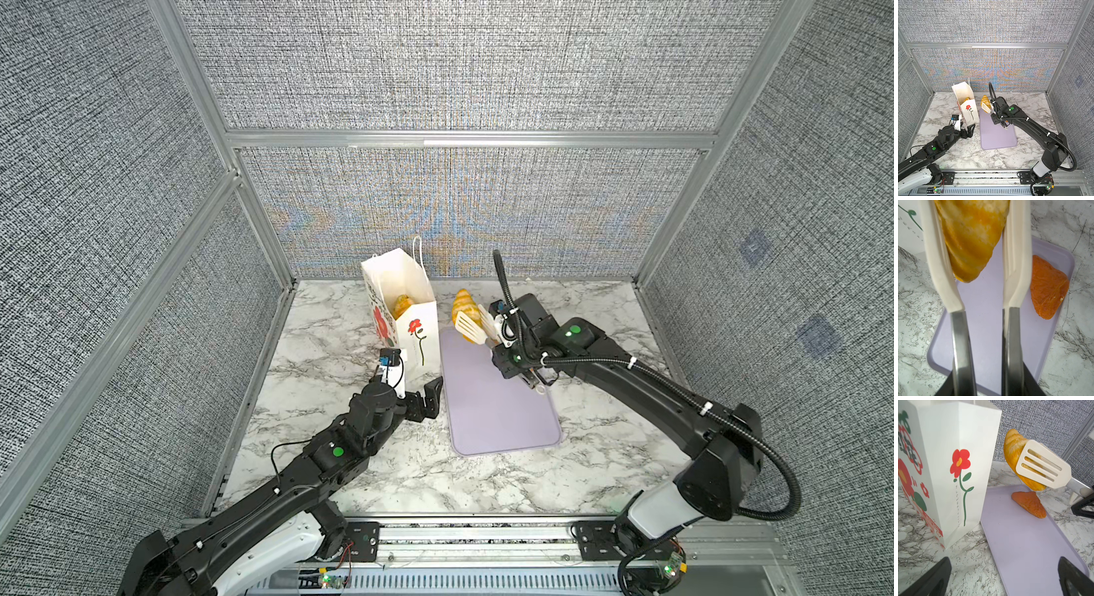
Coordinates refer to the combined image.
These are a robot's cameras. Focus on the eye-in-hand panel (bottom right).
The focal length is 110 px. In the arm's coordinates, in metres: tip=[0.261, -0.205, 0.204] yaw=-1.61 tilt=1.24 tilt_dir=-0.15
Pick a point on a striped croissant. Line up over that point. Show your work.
Striped croissant: pixel (1012, 451)
Where the gripper would land: (973, 592)
Offset right in the image ≈ 0.010 m
Offset up in the image ≈ 0.154 m
Image right, in the arm's axes = (cos(yaw), sin(yaw)) = (cos(-1.61), sin(-1.61)) = (-0.039, -0.999)
Image up, in the arm's axes = (-sin(yaw), cos(yaw)) = (0.999, -0.039)
Move = offset right × image right + offset up × image up = 0.010 × (-0.039, -0.999) + 0.154 × (0.999, -0.039) = (0.153, -0.016) m
Goal = tip + move = (0.261, -0.205) + (0.153, -0.016) = (0.414, -0.221) m
Length of the move = √(0.153² + (-0.016)²) = 0.154 m
Already lined up (within 0.02 m)? 0.154 ≥ 0.02, so no
